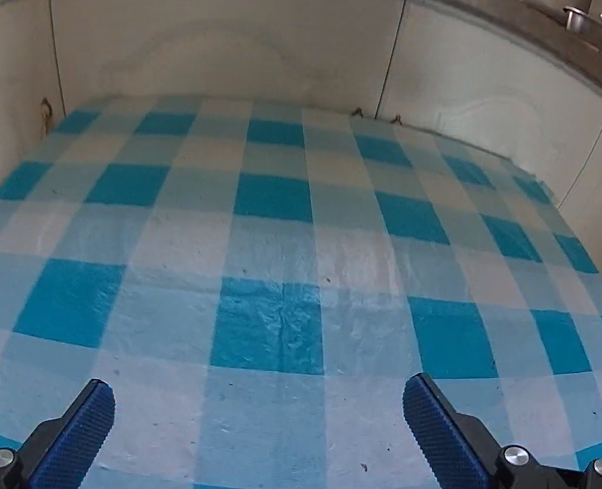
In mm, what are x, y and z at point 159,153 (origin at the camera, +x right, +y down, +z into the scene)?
(-120, -81, 289)

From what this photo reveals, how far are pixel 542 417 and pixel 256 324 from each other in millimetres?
185

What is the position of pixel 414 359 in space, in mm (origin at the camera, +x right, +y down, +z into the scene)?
(63, 60, 182)

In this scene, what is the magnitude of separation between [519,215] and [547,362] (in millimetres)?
189

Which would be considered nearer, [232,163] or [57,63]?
[232,163]

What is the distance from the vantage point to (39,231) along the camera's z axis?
198 millimetres

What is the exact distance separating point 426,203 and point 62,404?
302 mm

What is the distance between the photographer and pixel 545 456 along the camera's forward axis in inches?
5.73

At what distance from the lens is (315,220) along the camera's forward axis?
0.833 feet

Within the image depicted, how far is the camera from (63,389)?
0.130m

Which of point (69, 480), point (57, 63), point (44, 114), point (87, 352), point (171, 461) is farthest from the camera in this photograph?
point (44, 114)

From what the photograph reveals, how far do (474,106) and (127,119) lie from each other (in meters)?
0.427

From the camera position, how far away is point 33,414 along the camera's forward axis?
0.116 meters

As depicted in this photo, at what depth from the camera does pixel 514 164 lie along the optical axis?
17.80 inches

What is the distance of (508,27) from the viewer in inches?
12.91

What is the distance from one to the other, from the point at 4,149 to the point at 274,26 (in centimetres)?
42.0

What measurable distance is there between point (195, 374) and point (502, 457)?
0.433 ft

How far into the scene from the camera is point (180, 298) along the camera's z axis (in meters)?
0.183

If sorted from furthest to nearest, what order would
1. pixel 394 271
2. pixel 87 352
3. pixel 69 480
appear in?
pixel 394 271, pixel 87 352, pixel 69 480

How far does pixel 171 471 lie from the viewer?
0.385ft

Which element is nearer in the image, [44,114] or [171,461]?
[171,461]

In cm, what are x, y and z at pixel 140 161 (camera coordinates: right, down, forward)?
(-13.1, -7.2, 27.6)

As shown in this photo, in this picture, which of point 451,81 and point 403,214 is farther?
point 451,81
